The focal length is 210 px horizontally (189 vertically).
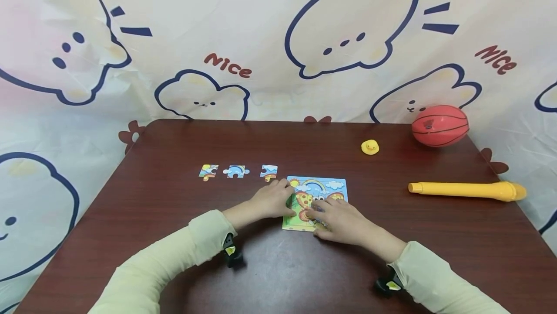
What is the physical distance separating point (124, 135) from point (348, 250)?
662 millimetres

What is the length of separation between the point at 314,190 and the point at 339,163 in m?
0.120

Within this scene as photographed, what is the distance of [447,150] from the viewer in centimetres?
58.8

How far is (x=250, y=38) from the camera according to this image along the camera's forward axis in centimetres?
41.4

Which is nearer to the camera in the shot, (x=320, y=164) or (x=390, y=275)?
(x=390, y=275)

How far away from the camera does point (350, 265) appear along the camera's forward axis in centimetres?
40.1

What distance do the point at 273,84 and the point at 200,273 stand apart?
507mm

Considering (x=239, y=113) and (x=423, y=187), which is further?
(x=239, y=113)

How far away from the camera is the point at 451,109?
0.531 meters

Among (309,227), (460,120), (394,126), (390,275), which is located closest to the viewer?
(390,275)

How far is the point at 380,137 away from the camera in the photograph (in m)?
0.616

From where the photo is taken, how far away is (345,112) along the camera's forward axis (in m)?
0.629

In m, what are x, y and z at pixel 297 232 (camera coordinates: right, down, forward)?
(0.031, 0.178, 0.443)

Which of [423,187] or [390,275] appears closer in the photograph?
[390,275]

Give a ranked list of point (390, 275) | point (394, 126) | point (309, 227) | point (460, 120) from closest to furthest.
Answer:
point (390, 275) < point (309, 227) < point (460, 120) < point (394, 126)

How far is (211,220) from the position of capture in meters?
0.343

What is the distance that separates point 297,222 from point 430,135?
1.360 ft

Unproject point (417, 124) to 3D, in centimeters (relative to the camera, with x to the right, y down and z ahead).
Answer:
(36.3, -9.8, 56.6)

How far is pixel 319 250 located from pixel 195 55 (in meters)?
0.521

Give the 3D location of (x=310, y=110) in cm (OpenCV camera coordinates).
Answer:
(8.2, -16.1, 64.0)

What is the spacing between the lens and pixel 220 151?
23.63 inches

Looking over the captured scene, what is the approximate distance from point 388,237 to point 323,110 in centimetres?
42.7

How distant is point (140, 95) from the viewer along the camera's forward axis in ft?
1.893
